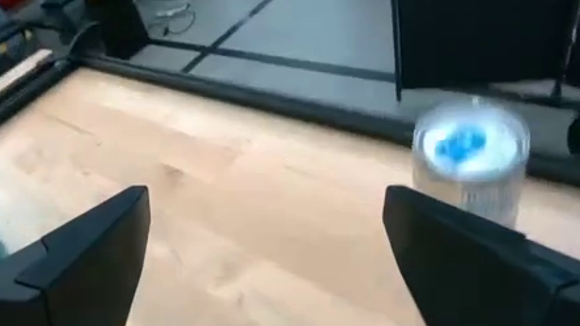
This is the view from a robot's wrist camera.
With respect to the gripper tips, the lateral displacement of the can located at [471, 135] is 11.5 cm to the right.
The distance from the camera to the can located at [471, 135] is 21.7 cm.
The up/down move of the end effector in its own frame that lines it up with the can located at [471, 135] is 2.5 cm down.
